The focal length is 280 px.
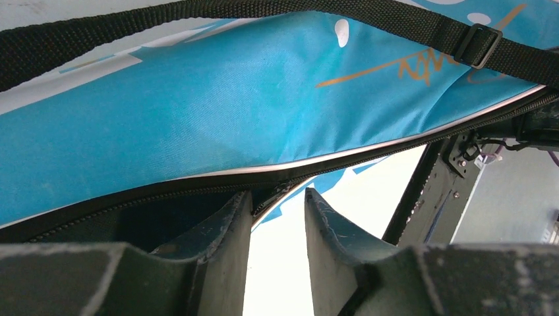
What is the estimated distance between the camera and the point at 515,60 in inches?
6.95

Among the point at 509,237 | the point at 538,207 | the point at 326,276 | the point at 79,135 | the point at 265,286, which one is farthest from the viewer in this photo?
the point at 538,207

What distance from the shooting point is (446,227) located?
464 mm

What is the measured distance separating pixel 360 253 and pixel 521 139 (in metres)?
0.46

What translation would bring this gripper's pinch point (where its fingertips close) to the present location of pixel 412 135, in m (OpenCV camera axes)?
(0.083, -0.032, 0.026)

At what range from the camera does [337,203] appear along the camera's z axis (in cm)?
35.1

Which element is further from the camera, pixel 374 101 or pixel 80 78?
pixel 374 101

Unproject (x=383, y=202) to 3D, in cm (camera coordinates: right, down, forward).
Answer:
(14.3, 6.0, 39.2)

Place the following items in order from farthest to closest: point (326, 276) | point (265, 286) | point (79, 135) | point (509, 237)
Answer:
1. point (509, 237)
2. point (265, 286)
3. point (79, 135)
4. point (326, 276)

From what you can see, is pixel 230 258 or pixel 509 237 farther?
pixel 509 237

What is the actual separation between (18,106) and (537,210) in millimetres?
862

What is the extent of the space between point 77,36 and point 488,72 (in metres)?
0.23

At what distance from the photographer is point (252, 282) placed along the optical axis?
30.6cm

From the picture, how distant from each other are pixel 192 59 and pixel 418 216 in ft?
1.37

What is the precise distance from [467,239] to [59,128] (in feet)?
1.96

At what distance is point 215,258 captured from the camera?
64mm

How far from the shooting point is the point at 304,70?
0.475ft

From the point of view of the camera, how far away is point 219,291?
0.07m

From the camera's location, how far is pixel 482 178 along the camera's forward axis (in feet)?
1.66

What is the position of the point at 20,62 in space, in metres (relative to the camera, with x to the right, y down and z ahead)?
(-0.097, -0.036, 0.105)

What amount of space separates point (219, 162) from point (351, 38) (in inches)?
4.11

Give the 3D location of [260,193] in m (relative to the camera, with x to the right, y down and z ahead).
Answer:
(-0.011, 0.019, 0.153)

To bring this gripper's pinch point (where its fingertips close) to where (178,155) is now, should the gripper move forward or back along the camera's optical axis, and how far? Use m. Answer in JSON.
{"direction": "back", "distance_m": 0.034}

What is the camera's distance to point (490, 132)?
0.44m

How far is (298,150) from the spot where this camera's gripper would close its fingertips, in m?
0.03

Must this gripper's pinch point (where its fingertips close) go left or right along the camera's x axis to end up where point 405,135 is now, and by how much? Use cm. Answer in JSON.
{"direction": "right", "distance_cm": 7.9}

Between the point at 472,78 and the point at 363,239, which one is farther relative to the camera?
the point at 472,78
